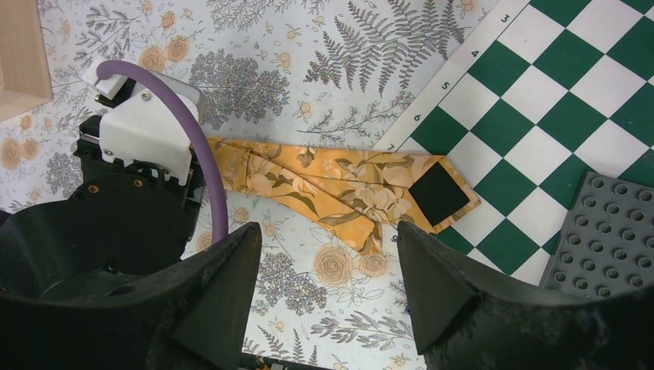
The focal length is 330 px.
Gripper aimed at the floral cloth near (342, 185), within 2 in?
No
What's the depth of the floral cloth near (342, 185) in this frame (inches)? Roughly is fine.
13 in
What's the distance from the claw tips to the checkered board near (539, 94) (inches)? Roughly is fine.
10 in
